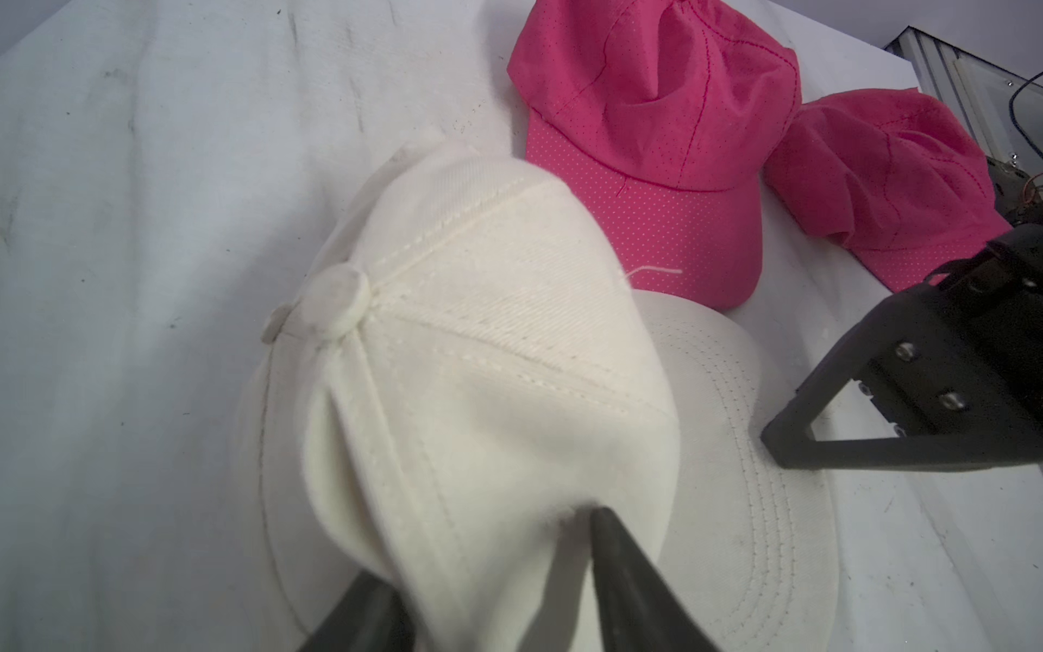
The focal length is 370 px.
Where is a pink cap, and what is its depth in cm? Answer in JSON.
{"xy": [660, 89], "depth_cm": 22.8}
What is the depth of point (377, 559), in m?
0.072
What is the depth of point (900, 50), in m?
0.479
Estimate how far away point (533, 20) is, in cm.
25.9
